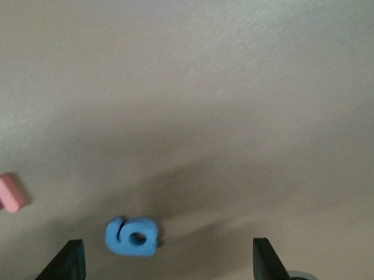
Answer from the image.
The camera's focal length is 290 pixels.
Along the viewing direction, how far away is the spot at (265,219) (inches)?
7.5
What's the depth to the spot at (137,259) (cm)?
19.7
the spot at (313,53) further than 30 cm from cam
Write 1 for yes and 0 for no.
0
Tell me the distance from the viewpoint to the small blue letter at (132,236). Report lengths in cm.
19.0
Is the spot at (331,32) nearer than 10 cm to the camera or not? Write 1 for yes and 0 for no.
0
